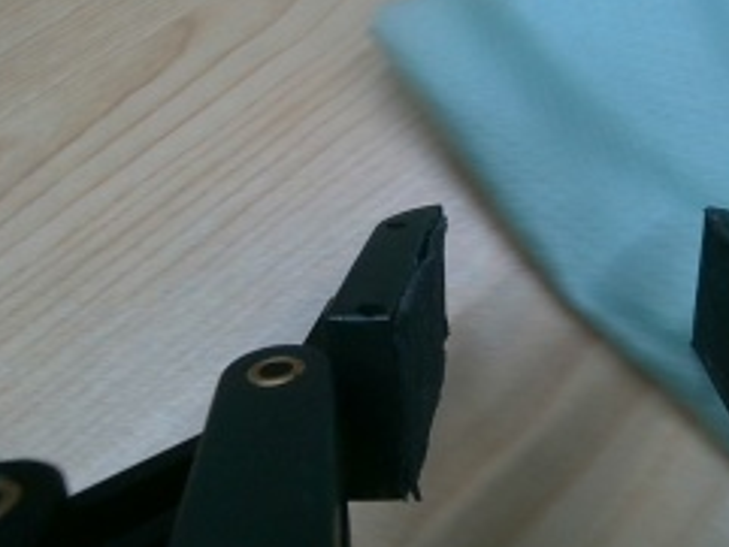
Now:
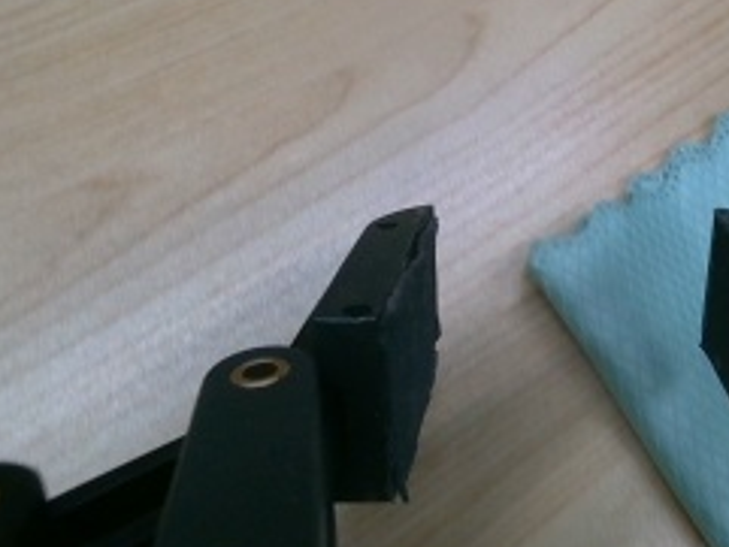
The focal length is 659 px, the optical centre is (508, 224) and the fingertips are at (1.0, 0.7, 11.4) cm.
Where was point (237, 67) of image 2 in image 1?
[84, 34]
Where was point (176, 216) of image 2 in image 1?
[32, 173]
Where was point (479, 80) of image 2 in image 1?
[316, 4]
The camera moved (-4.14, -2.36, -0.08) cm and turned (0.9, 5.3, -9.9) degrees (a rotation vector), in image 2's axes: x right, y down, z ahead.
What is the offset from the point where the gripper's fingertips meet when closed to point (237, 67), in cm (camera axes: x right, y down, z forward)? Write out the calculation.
In image 1: (84, 34)
Lens distortion: small
With the camera's turn undone = (84, 34) rotated by (-0.9, -5.3, 9.9) degrees = (37, -46)
Parallax in x = 37 − 237 = -200 px
Pixels from centre = 37 − 508 = -471 px
Depth = (focal length × move right − pixels from centre × move ahead) ÷ parallax = (659 × (-4.14) − (-471) × (-0.08)) ÷ (-200) = (-2728.26 − 37.68) ÷ (-200) = -2765.94 ÷ (-200) = 13.8 cm
Right of the camera = (x − centre x) × depth ÷ focal length = (237 − 508) × 13.8 ÷ 659 = -5.7 cm
Down from the camera = (y − centre y) × depth ÷ focal length = (67 − 224) × 13.8 ÷ 659 = -3.3 cm
From the fingertips = (right, down, depth) − fingertips = (-5.7, -3.3, 13.8) − (1.0, 0.7, 11.4) = (-6.7, -4.0, 2.4) cm
Is that point where the fingertips would close? no
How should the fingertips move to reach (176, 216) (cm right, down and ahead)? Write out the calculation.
In image 1: (32, 173)
Lens distortion: small
With the camera's turn undone = (32, 173) rotated by (-0.9, -5.3, 9.9) degrees = (-50, 87)
Parallax in x = -50 − 176 = -226 px
Pixels from centre = -50 − 508 = -558 px
Depth = (focal length × move right − pixels from centre × move ahead) ÷ parallax = (659 × (-4.14) − (-558) × (-0.08)) ÷ (-226) = (-2728.26 − 44.64) ÷ (-226) = -2772.9 ÷ (-226) = 12.3 cm
Right of the camera = (x − centre x) × depth ÷ focal length = (176 − 508) × 12.3 ÷ 659 = -6.2 cm
Down from the camera = (y − centre y) × depth ÷ focal length = (216 − 224) × 12.3 ÷ 659 = -0.1 cm
From the fingertips = (right, down, depth) − fingertips = (-6.2, -0.1, 12.3) − (1.0, 0.7, 11.4) = (-7.2, -0.8, 0.9) cm
Is that point where the fingertips would close? no
